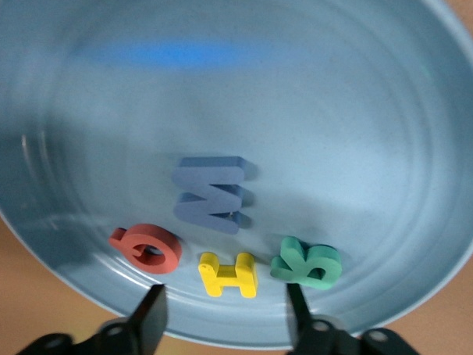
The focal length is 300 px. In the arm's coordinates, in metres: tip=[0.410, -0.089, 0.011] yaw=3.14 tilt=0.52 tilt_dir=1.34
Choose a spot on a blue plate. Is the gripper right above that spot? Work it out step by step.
Blue plate: at (354, 101)
Spot straight below the gripper: (227, 286)
Error right in the picture ≈ 0.049 m
Error up in the picture ≈ 0.106 m
Picture right, in the arm's axes = (cos(yaw), sin(yaw)) = (cos(3.14), sin(3.14)) = (-1.000, 0.002)
Picture up, in the arm's axes = (-sin(yaw), cos(yaw)) = (-0.002, -1.000)
Move = error right · picture right + error up · picture up = 0.049 · (-1.000, 0.002) + 0.106 · (-0.002, -1.000) = (-0.049, -0.106) m
New position = tip + move = (0.410, -0.089) + (-0.049, -0.106) = (0.361, -0.195) m
Distance to move = √((-0.049)² + (-0.106)²) = 0.117 m
Lined up (within 0.02 m)? 0.117 ≥ 0.02, so no
